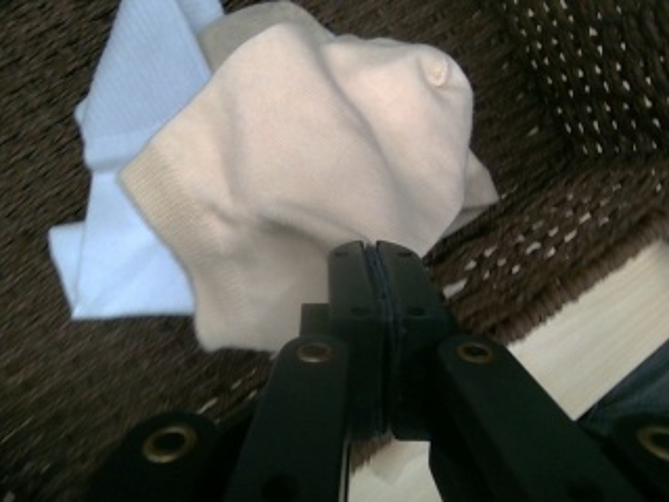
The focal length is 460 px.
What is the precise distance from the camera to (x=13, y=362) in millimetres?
231

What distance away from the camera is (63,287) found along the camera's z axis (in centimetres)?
23.2

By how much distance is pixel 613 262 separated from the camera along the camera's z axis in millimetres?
179

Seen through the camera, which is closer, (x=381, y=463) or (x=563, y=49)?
(x=563, y=49)

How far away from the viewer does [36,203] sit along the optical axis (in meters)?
0.225

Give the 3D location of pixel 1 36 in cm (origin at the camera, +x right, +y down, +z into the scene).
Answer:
(-16.1, -10.4, 21.5)

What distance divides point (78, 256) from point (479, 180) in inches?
8.43

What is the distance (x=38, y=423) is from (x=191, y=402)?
0.078m

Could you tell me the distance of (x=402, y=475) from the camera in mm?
298

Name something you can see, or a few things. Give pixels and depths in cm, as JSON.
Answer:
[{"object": "pale blue-white cloth", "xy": [128, 252], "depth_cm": 22.6}, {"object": "basket floor", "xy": [615, 95], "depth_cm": 23.5}]

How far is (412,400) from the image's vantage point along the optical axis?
8.2 centimetres

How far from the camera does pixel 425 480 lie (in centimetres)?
30.2

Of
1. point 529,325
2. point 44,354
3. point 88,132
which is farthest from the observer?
point 44,354

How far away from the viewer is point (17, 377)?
230 mm

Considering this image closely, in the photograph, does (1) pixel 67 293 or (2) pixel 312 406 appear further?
(1) pixel 67 293

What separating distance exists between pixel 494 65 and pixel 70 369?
29.8 cm

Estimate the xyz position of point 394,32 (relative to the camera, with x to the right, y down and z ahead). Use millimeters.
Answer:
(34, -124, 258)

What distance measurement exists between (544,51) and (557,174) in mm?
72
